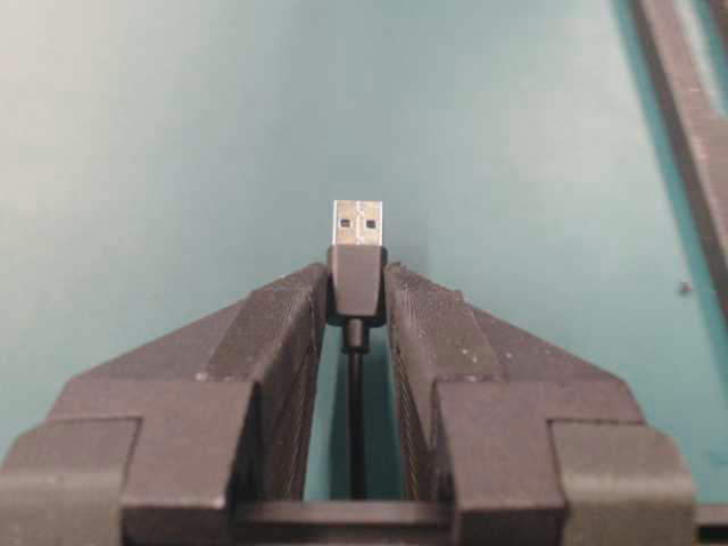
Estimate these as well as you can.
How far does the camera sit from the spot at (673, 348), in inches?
Close to 7.1 inches.

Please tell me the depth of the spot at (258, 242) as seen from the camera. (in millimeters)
It's about 187 millimeters away.

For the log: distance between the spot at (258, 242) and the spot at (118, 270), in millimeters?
It comes to 35 millimeters.

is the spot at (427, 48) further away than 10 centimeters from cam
Yes

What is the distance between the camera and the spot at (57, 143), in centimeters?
Around 19.6 centimeters.

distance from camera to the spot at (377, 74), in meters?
Approximately 0.213 meters.

